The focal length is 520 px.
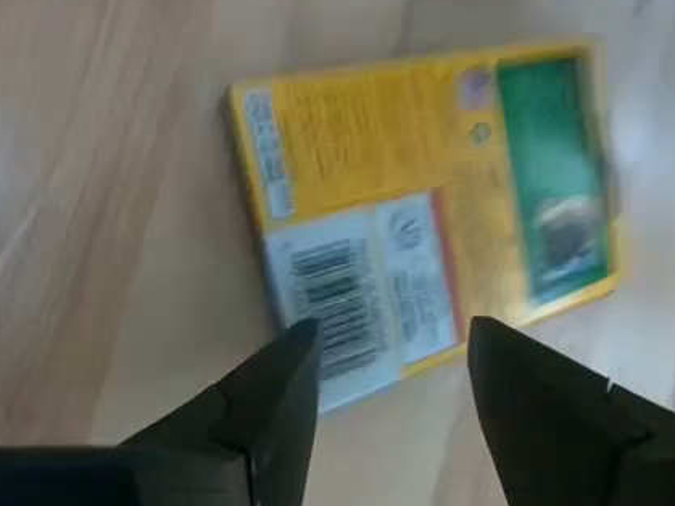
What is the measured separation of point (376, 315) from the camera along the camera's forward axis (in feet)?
0.402

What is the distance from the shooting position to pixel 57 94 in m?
0.100

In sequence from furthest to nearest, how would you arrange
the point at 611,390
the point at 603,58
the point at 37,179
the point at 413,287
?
the point at 603,58 → the point at 413,287 → the point at 37,179 → the point at 611,390

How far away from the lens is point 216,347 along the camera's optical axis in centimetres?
11.5

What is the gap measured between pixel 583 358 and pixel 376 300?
0.083 meters

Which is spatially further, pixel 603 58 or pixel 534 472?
pixel 603 58

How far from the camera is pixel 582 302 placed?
0.149m

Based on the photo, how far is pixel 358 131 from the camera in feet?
0.390

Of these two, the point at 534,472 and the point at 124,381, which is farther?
the point at 124,381

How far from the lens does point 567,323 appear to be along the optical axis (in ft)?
0.519

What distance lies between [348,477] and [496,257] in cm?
6.7

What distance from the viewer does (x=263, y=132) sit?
112mm

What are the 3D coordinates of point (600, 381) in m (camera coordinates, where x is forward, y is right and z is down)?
(0.075, 0.039, 0.019)

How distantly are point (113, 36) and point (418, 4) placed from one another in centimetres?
7.3

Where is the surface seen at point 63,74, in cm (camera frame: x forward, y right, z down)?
(10.1, -5.2, -3.4)

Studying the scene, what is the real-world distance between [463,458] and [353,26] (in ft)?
0.386

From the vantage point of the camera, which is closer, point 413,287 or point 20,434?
point 20,434

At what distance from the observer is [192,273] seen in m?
0.112

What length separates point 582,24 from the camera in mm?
154

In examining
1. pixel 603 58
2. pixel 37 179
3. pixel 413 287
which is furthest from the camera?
pixel 603 58

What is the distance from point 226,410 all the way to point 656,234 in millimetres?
164

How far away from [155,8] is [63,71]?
0.073ft

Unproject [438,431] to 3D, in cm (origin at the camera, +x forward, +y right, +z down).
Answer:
(14.1, 2.8, 4.8)
